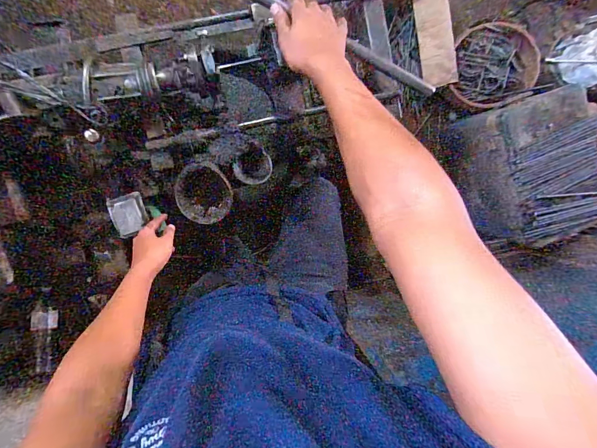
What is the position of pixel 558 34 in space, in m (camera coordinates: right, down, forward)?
(1.024, -0.752, 1.448)

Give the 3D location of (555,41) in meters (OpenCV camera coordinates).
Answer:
(1.016, -0.726, 1.451)

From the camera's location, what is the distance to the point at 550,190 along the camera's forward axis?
3.992 ft

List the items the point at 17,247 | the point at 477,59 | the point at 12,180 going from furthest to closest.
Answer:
the point at 477,59
the point at 17,247
the point at 12,180

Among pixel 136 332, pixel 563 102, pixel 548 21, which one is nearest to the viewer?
pixel 136 332

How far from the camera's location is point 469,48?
132.2 centimetres

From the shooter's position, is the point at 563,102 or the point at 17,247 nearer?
the point at 17,247

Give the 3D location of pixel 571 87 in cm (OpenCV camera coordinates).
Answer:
(86.2, -43.4, 116.2)

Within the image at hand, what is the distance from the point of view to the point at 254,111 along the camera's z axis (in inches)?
27.04

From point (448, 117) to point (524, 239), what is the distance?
1.777 feet

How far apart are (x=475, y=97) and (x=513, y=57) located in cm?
17.3

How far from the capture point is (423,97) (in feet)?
4.380

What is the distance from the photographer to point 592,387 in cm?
22.9

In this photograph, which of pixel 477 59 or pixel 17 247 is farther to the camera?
pixel 477 59

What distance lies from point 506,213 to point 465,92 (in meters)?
0.484

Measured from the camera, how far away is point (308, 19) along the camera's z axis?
0.458 metres

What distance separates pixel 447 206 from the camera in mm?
307

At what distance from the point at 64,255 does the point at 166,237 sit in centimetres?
30.6

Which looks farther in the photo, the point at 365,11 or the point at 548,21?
the point at 548,21

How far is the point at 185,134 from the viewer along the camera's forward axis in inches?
25.96

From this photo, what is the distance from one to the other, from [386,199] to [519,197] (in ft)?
3.567

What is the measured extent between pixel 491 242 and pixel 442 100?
58.2cm

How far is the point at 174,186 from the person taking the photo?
2.263 ft
